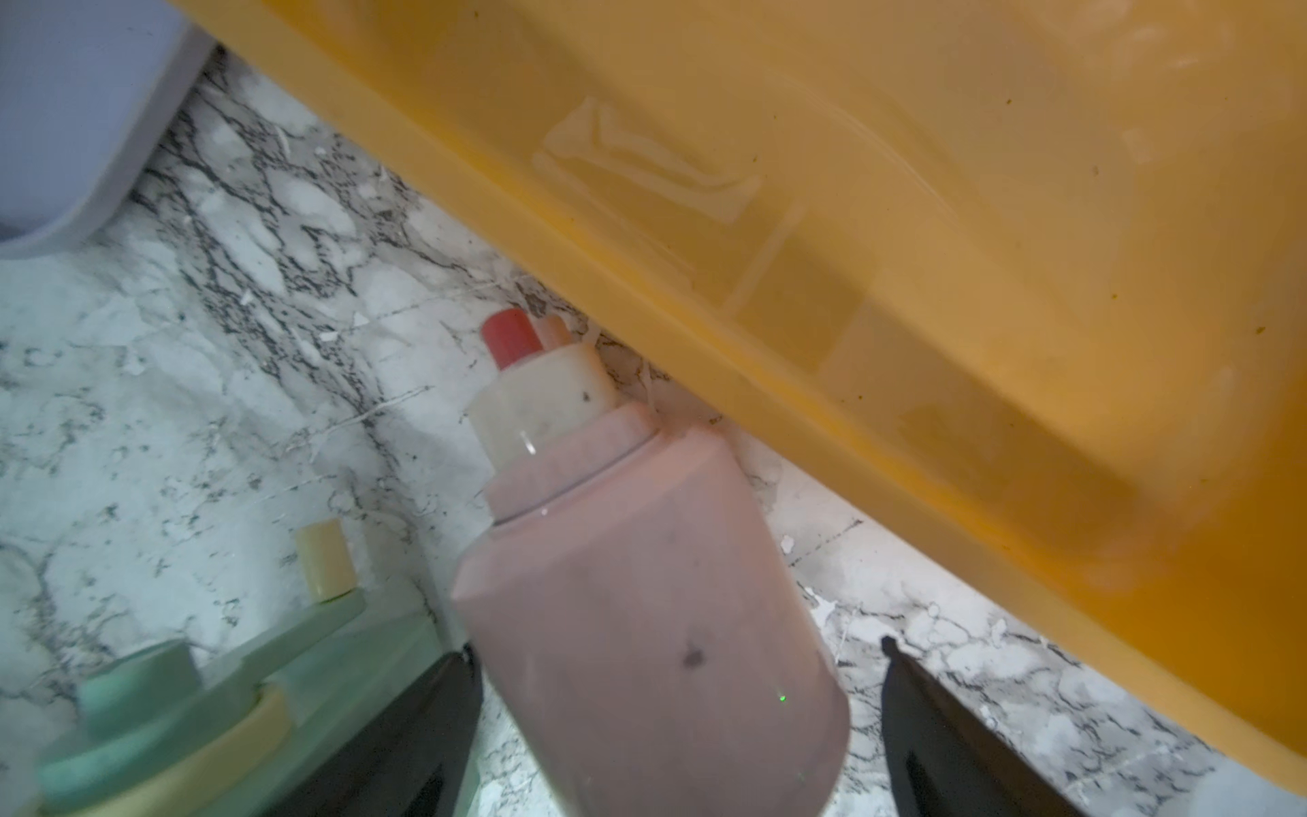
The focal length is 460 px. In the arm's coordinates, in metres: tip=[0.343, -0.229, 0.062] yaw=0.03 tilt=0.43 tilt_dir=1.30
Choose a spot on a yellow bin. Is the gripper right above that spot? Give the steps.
Yellow bin: at (941, 228)
Where the gripper would land: (646, 572)
Gap right in the image ≈ 0.096 m
Gap up in the image ≈ 0.104 m
Image right, in the arm's axes = (cos(yaw), sin(yaw)) = (cos(0.03), sin(0.03)) = (1.000, 0.030)
Image up, in the arm's axes = (-sin(yaw), cos(yaw)) = (-0.030, 1.000)
Move = gap right × image right + gap up × image up = 0.096 × (1.000, 0.030) + 0.104 × (-0.030, 1.000) = (0.093, 0.107) m
Goal = tip + move = (0.343, -0.229) + (0.093, 0.107) = (0.436, -0.122) m
Length of the move = √(0.093² + 0.107²) = 0.142 m
Lined up (within 0.02 m)? 0.142 ≥ 0.02, so no
